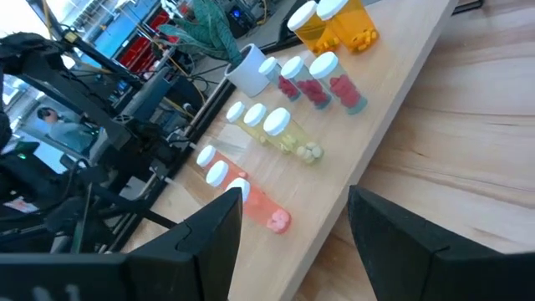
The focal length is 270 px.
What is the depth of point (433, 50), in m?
0.314
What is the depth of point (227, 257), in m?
0.085
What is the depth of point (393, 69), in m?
0.275
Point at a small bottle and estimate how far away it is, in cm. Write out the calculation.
Location: (262, 210)
Endpoints: (249, 217), (267, 195)
Size in pixels = √((267 - 249)² + (217 - 195)²) = 28 px
Actual size ≈ 2.5 cm
Depth = focal length · actual size / size in pixels = 270 · 2.5 / 28 = 24.1 cm
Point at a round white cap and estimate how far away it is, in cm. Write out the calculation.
Location: (216, 175)
Endpoints: (209, 184), (224, 162)
Size in pixels = √((224 - 209)² + (184 - 162)²) = 27 px
Actual size ≈ 2.6 cm
Depth = focal length · actual size / size in pixels = 270 · 2.6 / 27 = 26.0 cm
